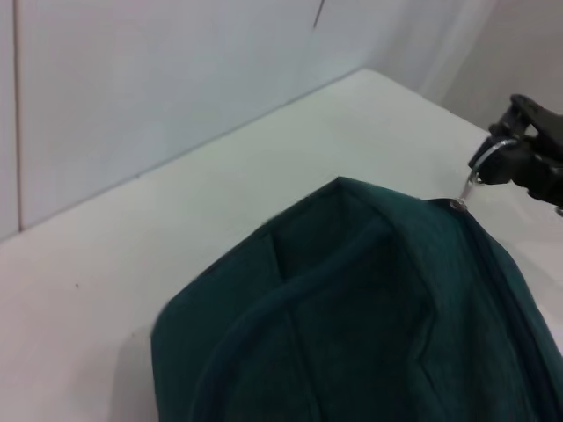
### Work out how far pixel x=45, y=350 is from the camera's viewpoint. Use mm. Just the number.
356

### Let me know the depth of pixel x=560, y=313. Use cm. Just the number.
54.7

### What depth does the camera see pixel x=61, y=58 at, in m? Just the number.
0.351

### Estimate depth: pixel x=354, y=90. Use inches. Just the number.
31.0

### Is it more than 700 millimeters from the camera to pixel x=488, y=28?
Yes

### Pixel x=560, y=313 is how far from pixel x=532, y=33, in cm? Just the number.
112.7

